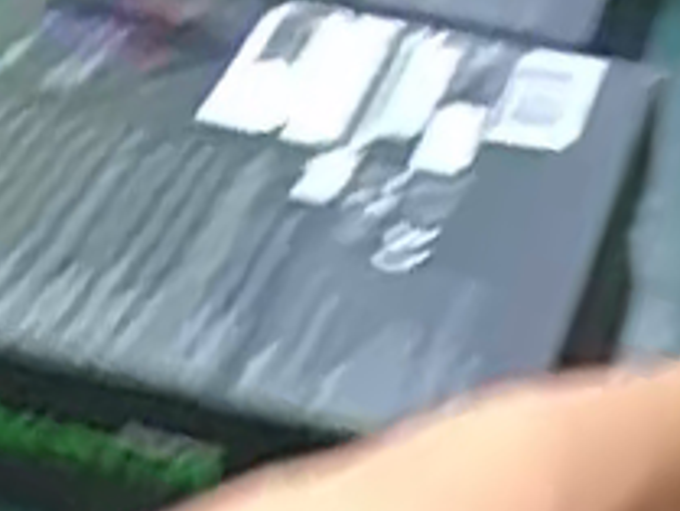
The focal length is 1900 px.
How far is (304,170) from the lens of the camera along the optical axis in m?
0.465

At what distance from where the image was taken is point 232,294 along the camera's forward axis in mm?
420

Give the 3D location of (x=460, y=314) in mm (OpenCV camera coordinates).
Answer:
(27, 13, 429)

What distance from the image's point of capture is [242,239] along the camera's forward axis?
0.434 metres

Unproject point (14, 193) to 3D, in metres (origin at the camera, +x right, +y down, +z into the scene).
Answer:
(-0.079, -0.015, 0.460)

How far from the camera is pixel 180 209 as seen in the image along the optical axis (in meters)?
0.452

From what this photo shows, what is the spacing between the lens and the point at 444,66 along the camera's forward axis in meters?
0.497

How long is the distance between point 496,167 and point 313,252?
57mm

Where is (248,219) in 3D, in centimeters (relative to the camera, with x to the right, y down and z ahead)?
(-2.1, -0.8, 44.1)

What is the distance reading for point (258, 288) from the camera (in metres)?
0.421

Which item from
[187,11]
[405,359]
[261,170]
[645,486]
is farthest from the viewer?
[187,11]

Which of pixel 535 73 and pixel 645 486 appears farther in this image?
pixel 535 73

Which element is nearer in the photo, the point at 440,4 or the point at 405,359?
the point at 405,359

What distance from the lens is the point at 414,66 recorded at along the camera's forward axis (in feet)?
1.630

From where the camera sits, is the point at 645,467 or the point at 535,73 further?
the point at 535,73

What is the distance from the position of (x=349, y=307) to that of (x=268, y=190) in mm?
42

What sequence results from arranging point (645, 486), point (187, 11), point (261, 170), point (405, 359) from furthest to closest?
point (187, 11), point (261, 170), point (405, 359), point (645, 486)

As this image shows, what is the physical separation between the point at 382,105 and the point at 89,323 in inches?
4.27

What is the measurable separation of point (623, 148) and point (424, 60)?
57 millimetres

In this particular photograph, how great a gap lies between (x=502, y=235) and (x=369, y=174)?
1.40 inches

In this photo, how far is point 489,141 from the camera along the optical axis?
473 mm

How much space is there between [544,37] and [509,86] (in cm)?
2.5

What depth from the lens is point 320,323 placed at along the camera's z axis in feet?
1.384
